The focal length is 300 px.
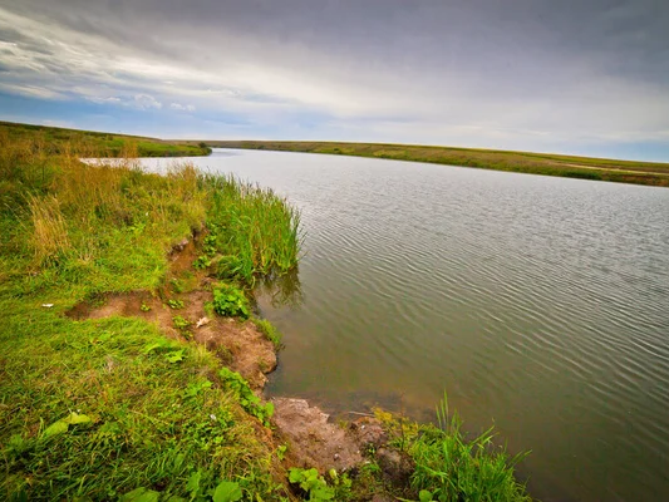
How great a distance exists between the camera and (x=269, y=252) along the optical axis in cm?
1030

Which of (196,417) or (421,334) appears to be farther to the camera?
(421,334)

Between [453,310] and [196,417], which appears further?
[453,310]

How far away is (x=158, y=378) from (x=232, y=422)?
108cm

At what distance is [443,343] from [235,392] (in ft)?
15.9

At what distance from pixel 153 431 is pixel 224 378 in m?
1.29

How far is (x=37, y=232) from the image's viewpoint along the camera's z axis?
20.3 feet

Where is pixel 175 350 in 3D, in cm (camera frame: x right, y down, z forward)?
(-219, 138, 428)

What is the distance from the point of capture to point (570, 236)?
50.6 feet

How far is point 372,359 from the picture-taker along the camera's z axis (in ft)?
21.1

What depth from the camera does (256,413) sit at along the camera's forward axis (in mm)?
3987

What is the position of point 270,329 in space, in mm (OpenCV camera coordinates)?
(-1431, 1781, 6927)

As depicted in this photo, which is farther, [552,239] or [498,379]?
[552,239]

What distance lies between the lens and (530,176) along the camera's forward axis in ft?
189

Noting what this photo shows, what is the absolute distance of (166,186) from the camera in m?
12.3

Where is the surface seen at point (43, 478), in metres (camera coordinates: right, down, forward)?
(-2.17, 1.71, 2.36)

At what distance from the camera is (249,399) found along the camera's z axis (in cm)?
410

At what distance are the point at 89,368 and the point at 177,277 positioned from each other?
13.5 feet

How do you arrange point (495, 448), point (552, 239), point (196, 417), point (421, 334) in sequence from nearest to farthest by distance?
point (196, 417) < point (495, 448) < point (421, 334) < point (552, 239)

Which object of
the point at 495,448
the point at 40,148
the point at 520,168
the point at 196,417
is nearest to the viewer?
the point at 196,417

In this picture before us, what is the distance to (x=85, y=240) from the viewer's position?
268 inches

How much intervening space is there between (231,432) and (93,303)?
3.78 metres

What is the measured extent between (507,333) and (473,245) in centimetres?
676
